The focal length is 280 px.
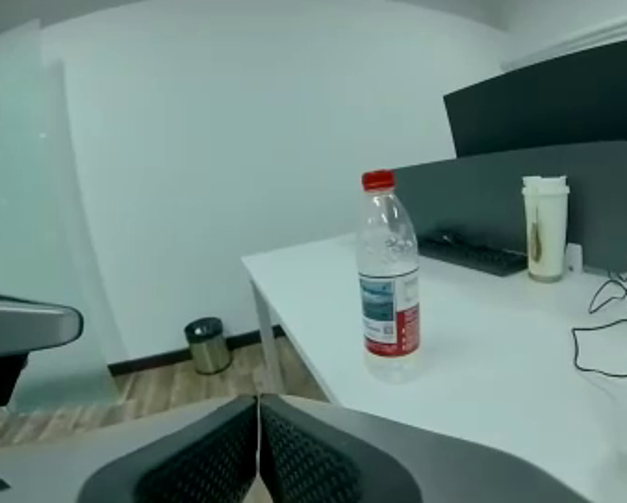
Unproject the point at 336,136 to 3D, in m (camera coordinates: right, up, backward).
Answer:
(0.177, 0.809, -1.930)

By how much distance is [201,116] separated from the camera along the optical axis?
5.185ft

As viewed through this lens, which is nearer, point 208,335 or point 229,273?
point 208,335

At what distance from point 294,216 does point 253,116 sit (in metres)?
0.717

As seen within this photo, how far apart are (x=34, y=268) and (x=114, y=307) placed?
598mm

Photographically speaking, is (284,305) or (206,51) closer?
(284,305)

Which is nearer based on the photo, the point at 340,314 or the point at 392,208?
the point at 392,208

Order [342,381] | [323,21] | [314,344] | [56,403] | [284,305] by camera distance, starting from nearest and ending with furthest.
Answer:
[342,381]
[314,344]
[284,305]
[56,403]
[323,21]

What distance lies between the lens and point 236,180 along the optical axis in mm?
1721

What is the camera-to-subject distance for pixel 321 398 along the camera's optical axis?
1323 mm

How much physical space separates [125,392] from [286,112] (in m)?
2.122

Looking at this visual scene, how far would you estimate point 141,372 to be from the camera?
1.652m

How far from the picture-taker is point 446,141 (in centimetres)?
231.0

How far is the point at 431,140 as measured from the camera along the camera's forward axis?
2.247 metres

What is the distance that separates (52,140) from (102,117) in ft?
1.200

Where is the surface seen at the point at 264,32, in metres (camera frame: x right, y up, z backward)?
(-0.289, 1.514, -1.645)

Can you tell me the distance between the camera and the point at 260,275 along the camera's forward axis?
0.844 meters

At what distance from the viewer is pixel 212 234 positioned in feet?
5.626

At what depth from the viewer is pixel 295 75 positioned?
176.5 centimetres

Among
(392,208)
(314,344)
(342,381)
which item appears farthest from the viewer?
(314,344)

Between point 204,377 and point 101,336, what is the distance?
0.786 meters

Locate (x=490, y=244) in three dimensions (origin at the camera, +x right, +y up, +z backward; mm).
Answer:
(473, 20, -712)

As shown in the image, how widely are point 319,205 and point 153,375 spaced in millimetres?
1641
